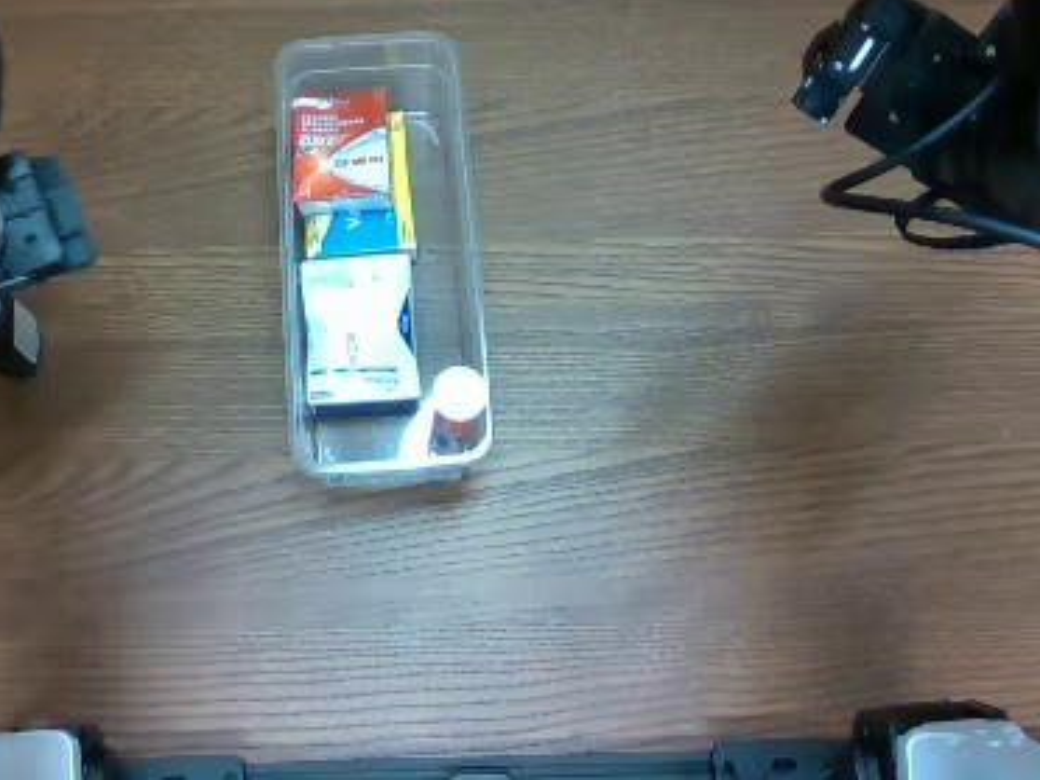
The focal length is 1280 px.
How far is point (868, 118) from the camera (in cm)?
59.0
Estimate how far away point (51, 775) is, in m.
0.650
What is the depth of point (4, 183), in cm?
68.6
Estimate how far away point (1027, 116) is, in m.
0.515
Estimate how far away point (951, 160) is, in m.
0.564
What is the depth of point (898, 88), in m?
0.587
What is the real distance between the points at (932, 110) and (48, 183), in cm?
46.1
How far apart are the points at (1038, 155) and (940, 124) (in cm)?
10.7
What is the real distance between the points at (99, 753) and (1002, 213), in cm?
55.0
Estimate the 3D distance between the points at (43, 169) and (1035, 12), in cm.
50.3
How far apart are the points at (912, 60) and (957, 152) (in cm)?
5.3
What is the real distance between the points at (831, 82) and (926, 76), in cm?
4.3
